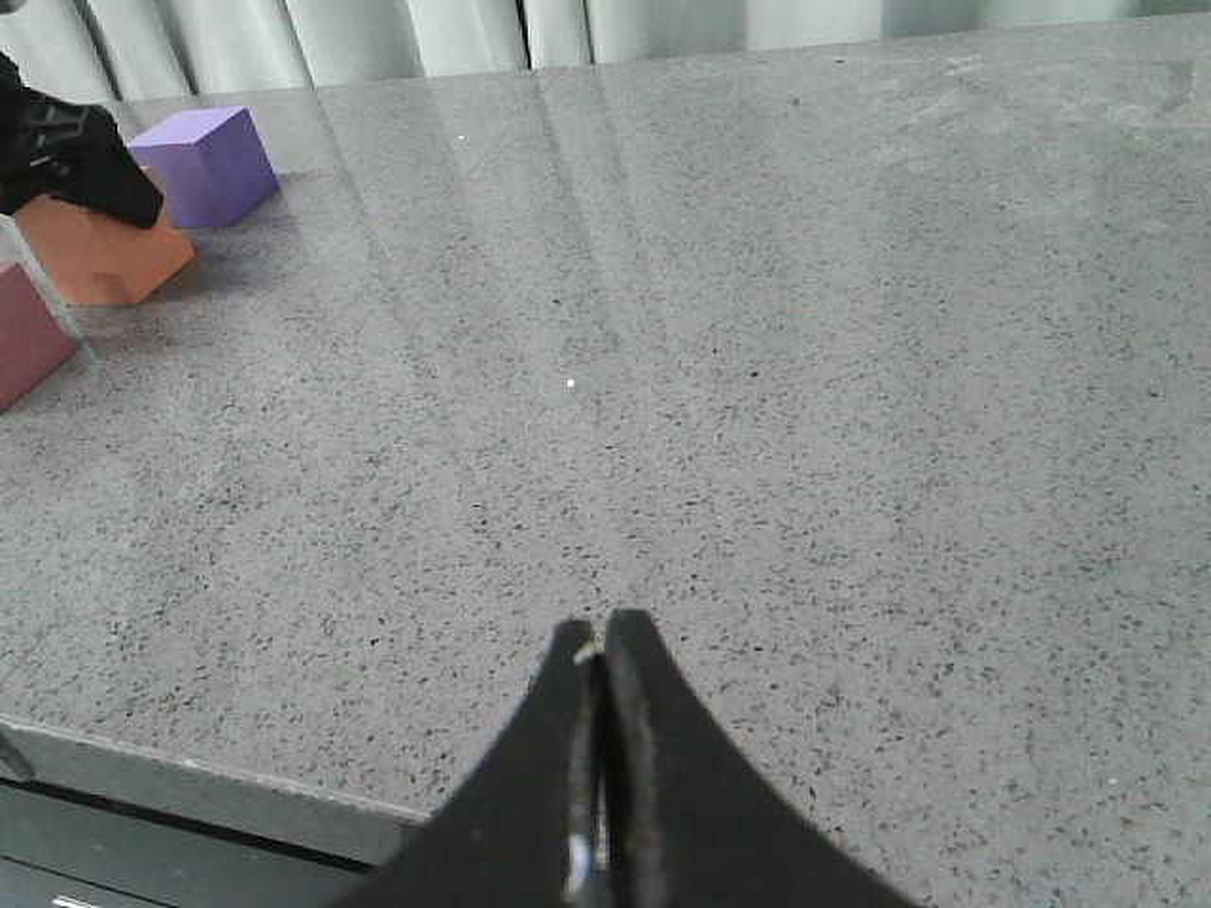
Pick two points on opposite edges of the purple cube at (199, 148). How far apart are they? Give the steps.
True size ~ 8.4 cm
Edges: (178, 112), (240, 216)
Size in pixels = sqrt((240 - 178)**2 + (216 - 112)**2) = 121 px
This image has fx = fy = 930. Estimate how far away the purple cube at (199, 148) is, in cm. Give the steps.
Distance = focal length * true size / size in pixels = 930 * 8.4 / 121 = 64.6 cm
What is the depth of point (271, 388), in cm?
46.3
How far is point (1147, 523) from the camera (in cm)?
30.2
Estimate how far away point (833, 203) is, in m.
0.51
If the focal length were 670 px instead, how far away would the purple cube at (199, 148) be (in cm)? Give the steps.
Distance = focal length * true size / size in pixels = 670 * 8.4 / 121 = 46.5 cm
